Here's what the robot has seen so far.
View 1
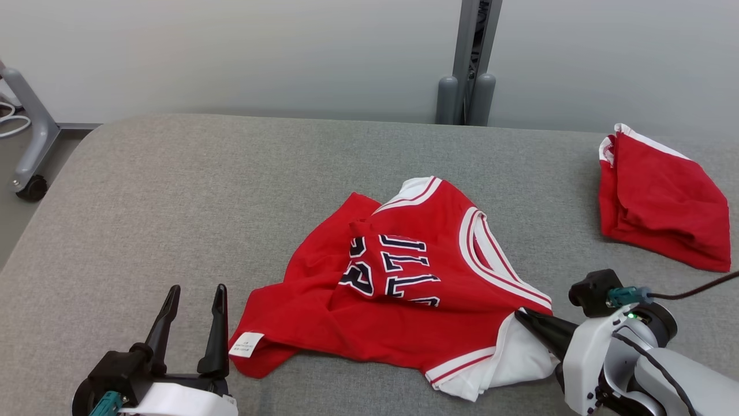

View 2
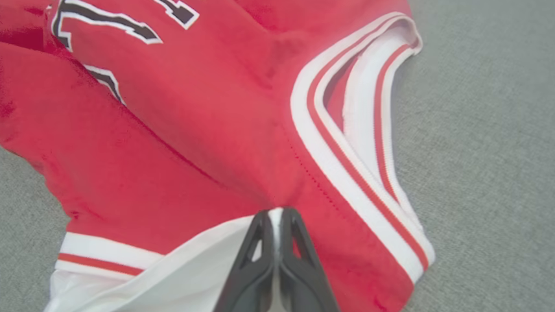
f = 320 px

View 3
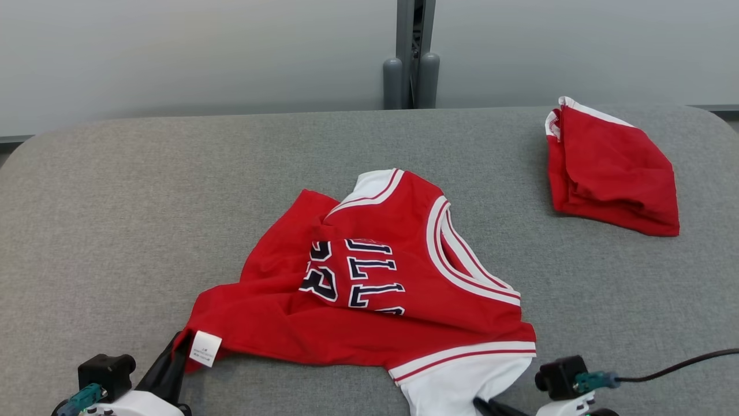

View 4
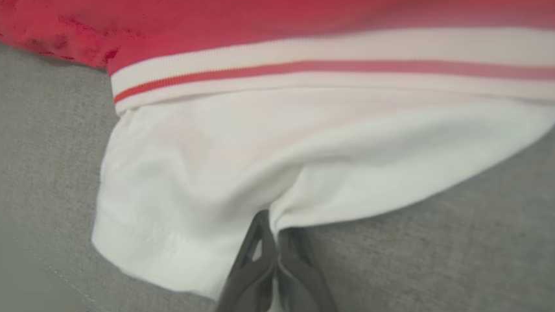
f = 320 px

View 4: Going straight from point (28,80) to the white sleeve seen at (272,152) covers one hundred eighty-five millimetres.
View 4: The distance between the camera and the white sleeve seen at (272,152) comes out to ninety-four millimetres.
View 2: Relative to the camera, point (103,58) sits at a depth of one hundred twenty-nine millimetres.
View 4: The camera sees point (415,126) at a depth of eighty-four millimetres.
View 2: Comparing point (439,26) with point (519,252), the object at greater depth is point (439,26).
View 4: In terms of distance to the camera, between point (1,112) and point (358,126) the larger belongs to point (1,112).
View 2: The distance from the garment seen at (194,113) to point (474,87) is one hundred sixty-one millimetres.
